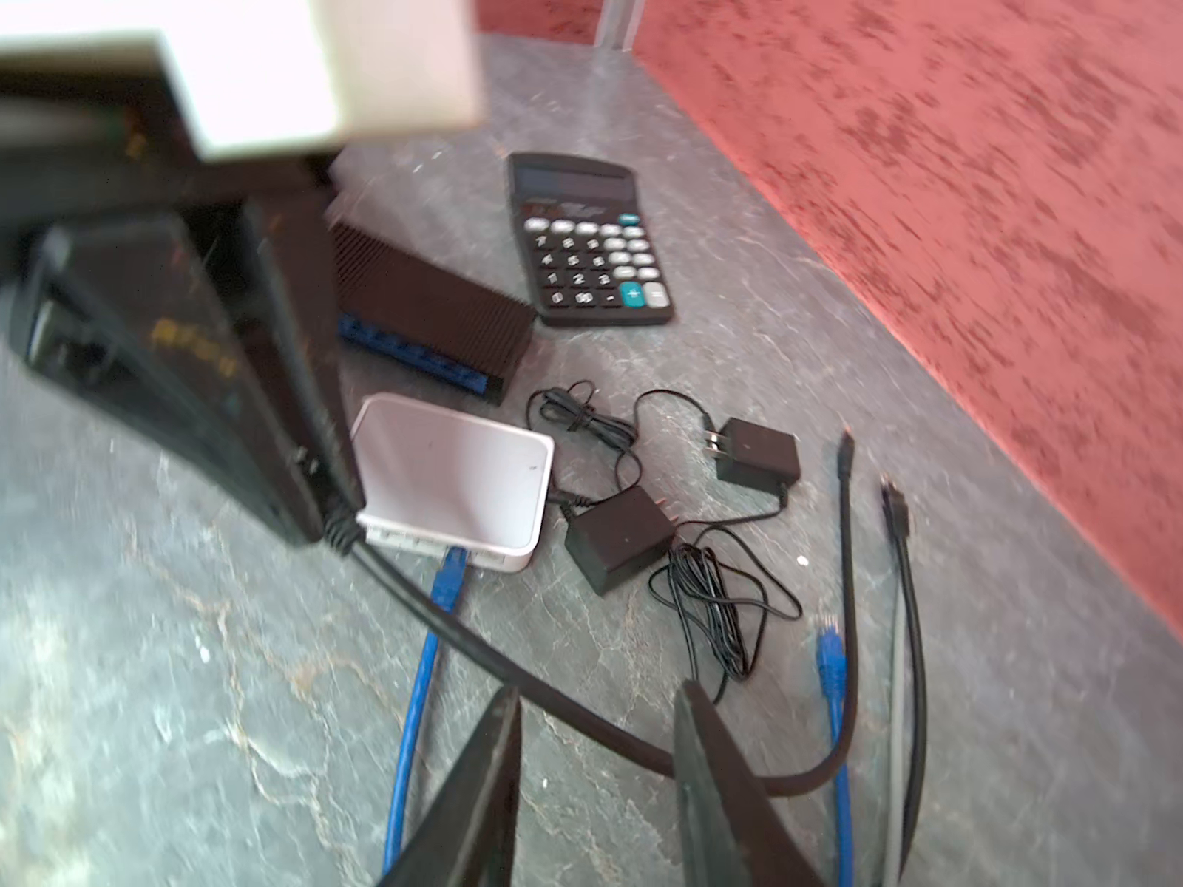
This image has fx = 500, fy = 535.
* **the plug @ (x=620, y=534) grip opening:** 5.3 centimeters
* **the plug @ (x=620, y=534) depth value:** 26.2 centimeters
